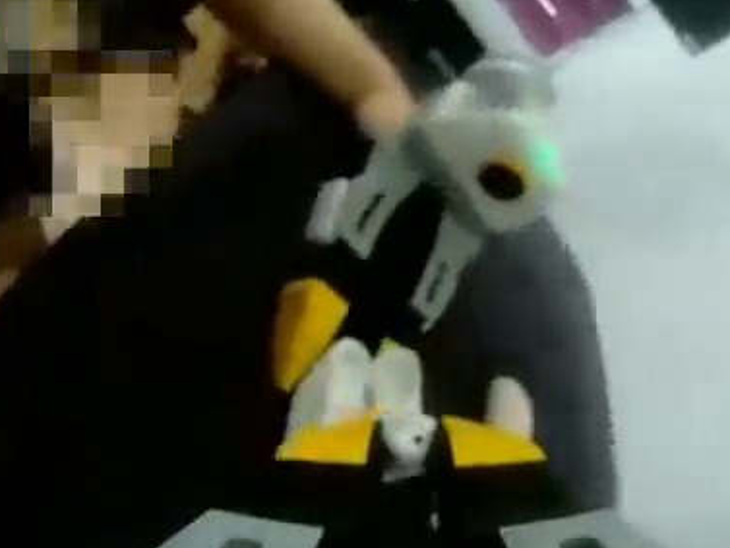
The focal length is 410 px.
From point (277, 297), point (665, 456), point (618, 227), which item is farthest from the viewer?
point (618, 227)

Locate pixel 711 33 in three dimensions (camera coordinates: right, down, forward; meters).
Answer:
(0.505, -0.344, 0.361)

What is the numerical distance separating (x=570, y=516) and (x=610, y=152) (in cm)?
118.9

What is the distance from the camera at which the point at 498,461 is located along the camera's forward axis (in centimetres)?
8.3

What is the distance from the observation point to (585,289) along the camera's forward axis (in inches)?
30.15

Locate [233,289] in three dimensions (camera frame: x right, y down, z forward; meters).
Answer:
(-0.058, 0.008, 0.175)

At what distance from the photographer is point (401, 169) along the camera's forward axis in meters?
0.199

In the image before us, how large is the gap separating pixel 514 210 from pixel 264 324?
0.128m

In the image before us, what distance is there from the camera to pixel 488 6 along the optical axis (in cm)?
57.8

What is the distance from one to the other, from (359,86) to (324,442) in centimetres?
25.0

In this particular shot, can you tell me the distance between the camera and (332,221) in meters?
0.177

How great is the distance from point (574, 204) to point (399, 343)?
976 millimetres

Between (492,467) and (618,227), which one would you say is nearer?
(492,467)

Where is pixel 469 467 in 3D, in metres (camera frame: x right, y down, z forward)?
(0.022, 0.044, 0.082)

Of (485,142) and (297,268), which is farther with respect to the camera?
(297,268)

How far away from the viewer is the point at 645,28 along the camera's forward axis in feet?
3.842

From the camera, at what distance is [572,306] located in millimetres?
608

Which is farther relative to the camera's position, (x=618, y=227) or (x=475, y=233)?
(x=618, y=227)

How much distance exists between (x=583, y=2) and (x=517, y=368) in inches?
24.13

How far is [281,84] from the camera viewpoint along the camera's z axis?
0.260 metres

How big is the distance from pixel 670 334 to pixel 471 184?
0.641 m

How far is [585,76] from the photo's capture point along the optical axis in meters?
1.324

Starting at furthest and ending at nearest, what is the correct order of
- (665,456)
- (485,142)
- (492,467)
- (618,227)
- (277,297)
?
1. (618,227)
2. (665,456)
3. (277,297)
4. (485,142)
5. (492,467)
